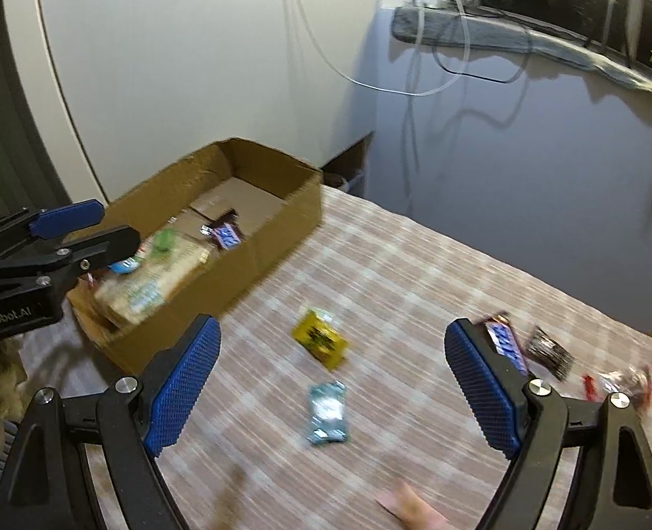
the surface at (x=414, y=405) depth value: 8 inches
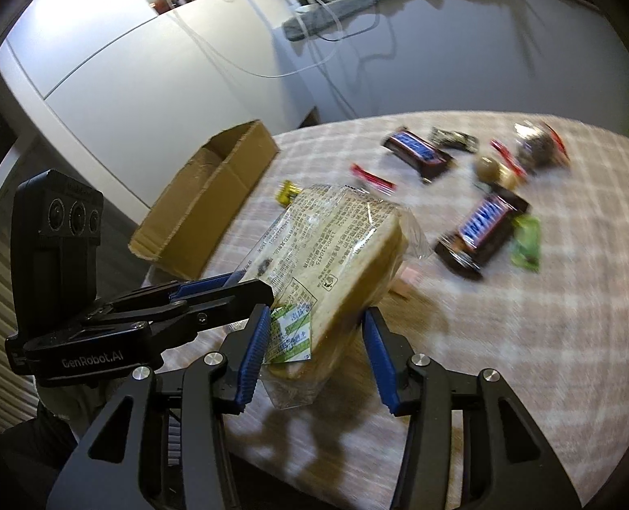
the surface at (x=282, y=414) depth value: 6 inches
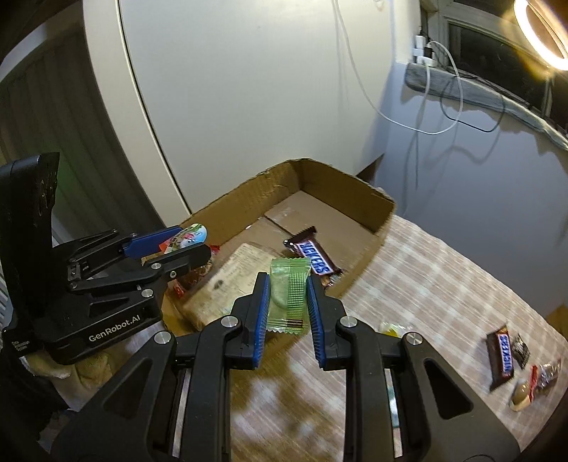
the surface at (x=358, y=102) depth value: 17 inches
